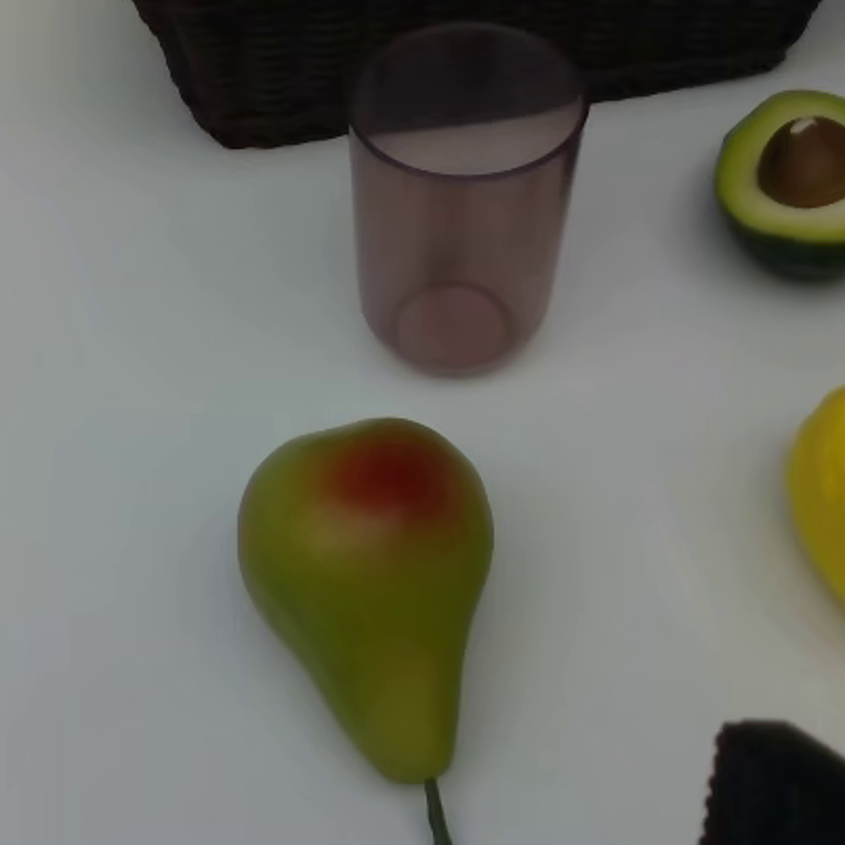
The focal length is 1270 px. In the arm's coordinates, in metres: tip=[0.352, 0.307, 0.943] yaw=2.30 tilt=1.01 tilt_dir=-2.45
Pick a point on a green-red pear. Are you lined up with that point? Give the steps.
Green-red pear: at (366, 574)
Where the gripper would land if lowered straight down: below the picture
Error right in the picture ≈ 0.034 m
Error up in the picture ≈ 0.118 m
Picture right, in the arm's axes = (cos(yaw), sin(yaw)) = (cos(2.30), sin(2.30)) = (-0.666, 0.746)
Picture up, in the arm's axes = (-sin(yaw), cos(yaw)) = (-0.746, -0.666)
Move = error right × picture right + error up × picture up = 0.034 × (-0.666, 0.746) + 0.118 × (-0.746, -0.666) = (-0.111, -0.053) m
New position = tip + move = (0.352, 0.307) + (-0.111, -0.053) = (0.241, 0.254) m
Distance to move = √((-0.111)² + (-0.053)²) = 0.123 m
Lined up (within 0.02 m)? 0.123 ≥ 0.02, so no
